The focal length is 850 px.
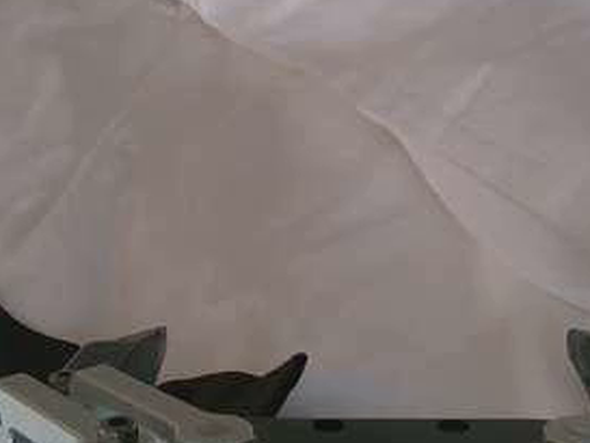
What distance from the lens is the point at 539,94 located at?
0.813 ft

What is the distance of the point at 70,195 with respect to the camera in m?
0.42

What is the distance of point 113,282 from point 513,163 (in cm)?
18.0

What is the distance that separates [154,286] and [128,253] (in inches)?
1.13

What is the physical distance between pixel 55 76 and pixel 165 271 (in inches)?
13.15

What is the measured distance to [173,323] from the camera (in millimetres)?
318

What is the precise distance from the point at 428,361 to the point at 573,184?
7.5cm

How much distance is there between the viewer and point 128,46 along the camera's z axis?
0.64 meters

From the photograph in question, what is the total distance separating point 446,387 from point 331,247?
8.6 cm

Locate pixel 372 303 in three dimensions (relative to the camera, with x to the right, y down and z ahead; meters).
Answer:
(0.026, 0.027, 0.289)

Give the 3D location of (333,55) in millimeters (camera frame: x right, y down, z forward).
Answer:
(18, -79, 396)

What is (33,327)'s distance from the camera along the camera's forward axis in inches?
13.62

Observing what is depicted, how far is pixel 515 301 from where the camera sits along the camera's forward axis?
271 millimetres

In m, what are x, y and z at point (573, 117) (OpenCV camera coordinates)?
(0.077, -0.029, 0.231)

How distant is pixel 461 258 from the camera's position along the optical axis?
11.57 inches

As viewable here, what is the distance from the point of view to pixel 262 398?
259mm

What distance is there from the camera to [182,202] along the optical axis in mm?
380

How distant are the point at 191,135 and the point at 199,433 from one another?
309 millimetres
